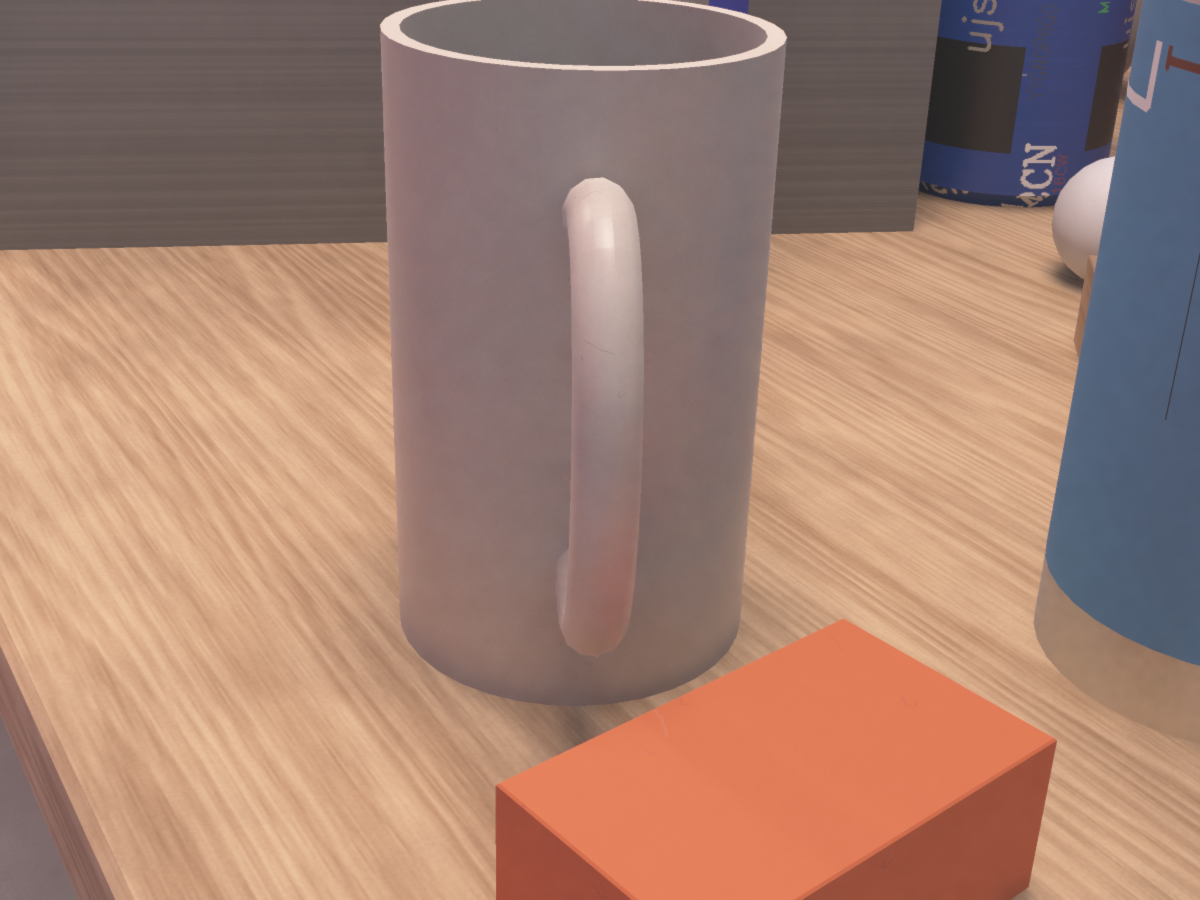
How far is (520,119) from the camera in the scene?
22.1cm

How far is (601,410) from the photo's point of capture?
0.202 m

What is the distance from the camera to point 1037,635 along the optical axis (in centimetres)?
28.8

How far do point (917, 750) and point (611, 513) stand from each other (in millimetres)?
54

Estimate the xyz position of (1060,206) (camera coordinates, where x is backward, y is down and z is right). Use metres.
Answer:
(-0.463, -0.074, 0.140)

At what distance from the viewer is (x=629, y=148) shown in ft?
0.731

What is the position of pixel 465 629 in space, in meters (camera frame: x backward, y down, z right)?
(-0.264, 0.031, -0.023)

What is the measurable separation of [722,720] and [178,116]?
1.051 feet

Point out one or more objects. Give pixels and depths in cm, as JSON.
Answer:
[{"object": "mug", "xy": [508, 334], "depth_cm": 23.6}]

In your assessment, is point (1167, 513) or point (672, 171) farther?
point (1167, 513)

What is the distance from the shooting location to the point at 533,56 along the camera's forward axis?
27.6 cm

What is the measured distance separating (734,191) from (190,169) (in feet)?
0.927

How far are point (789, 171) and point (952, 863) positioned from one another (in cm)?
33.1

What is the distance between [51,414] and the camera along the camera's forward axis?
0.366 metres

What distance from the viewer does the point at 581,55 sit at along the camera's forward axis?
0.278 m

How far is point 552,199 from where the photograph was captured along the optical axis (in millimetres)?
226

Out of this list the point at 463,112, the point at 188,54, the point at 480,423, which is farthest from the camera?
the point at 188,54

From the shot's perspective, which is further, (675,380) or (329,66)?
(329,66)
